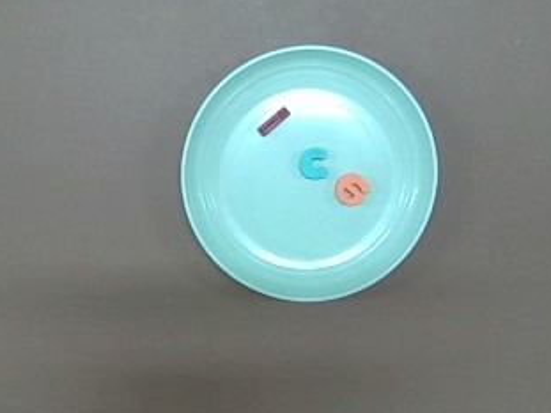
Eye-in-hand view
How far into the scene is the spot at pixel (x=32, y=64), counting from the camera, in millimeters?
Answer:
538 mm
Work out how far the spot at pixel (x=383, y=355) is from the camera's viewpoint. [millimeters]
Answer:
578 mm
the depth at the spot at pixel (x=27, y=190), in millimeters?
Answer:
548 mm
